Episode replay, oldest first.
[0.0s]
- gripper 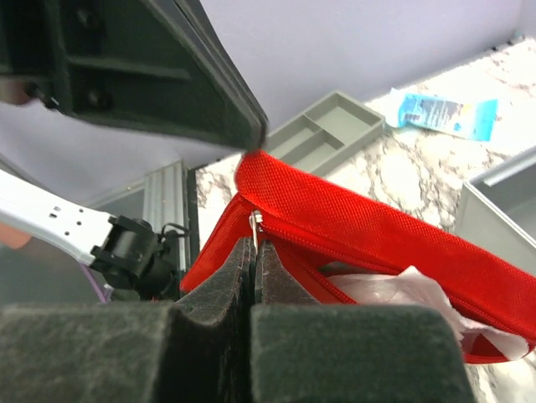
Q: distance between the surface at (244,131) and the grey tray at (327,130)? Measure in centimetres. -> 49.9 cm.
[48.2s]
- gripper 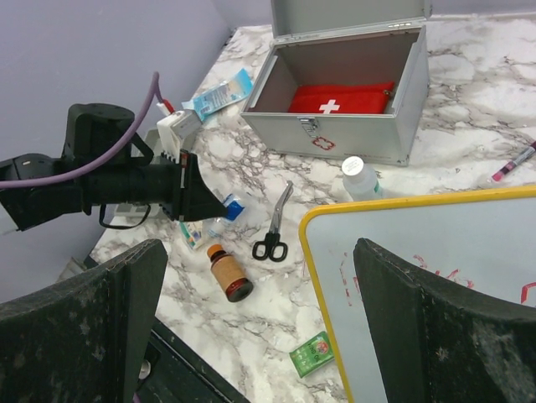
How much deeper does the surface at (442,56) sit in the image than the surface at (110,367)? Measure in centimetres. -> 45.6 cm.
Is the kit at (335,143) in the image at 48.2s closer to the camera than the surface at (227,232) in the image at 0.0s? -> Nope.
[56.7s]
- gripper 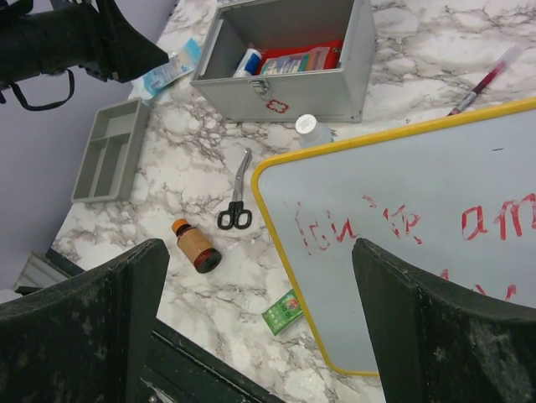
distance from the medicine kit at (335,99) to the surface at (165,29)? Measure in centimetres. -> 58.5 cm.
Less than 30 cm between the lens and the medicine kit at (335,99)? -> Nope.
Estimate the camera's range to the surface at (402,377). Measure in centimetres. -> 9.2 cm.
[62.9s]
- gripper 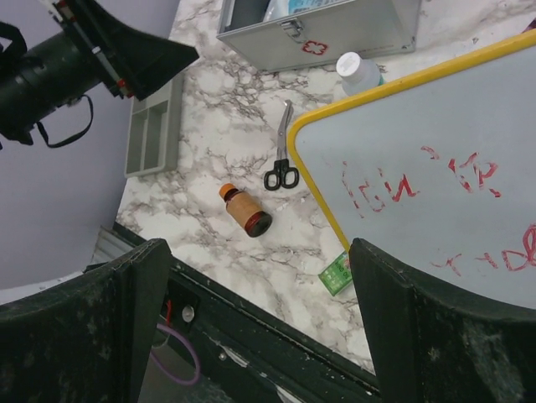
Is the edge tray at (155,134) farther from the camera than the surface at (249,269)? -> Yep.
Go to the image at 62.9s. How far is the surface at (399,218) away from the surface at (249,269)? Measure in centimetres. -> 32.3 cm.
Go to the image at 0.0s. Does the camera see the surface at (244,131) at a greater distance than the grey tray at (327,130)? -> Nope.
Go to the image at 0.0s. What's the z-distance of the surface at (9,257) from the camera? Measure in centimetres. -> 73.0 cm.
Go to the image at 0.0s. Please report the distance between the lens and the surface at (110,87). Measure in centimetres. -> 13.8 cm.
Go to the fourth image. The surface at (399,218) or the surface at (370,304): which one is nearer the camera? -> The surface at (370,304).
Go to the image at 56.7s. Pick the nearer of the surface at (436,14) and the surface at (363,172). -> The surface at (363,172).
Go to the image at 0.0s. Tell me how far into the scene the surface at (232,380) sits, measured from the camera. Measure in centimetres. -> 6.3 cm.
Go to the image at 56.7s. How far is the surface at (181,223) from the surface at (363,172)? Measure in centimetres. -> 37.9 cm.
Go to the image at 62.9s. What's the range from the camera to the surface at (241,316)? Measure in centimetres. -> 52.5 cm.
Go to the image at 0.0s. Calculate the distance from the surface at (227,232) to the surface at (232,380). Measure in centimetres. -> 9.2 cm.
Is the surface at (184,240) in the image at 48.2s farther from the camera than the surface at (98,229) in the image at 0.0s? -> Yep.
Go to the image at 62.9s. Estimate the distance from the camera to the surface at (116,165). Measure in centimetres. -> 79.8 cm.
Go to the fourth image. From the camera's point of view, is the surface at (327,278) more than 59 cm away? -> Nope.
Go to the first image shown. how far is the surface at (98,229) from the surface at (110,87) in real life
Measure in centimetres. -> 33.6 cm.
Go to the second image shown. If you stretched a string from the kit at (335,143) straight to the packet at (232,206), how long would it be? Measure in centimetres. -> 19.3 cm.
